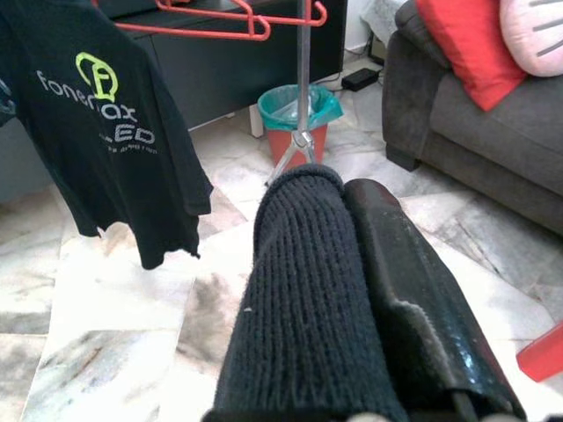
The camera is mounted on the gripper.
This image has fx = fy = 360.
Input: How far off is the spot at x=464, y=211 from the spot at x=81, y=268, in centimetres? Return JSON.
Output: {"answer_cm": 118.3}
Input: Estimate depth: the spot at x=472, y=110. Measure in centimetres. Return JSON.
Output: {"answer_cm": 94.0}
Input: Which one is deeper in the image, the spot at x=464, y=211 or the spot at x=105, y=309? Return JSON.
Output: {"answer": "spot at x=464, y=211"}
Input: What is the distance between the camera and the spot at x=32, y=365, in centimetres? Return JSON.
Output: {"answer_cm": 84.6}
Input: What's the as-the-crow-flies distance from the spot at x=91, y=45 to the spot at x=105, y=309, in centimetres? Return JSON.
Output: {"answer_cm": 70.4}
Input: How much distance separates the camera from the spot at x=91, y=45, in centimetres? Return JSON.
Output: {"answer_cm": 48.1}
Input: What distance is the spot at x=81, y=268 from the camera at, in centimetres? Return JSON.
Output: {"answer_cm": 103.4}
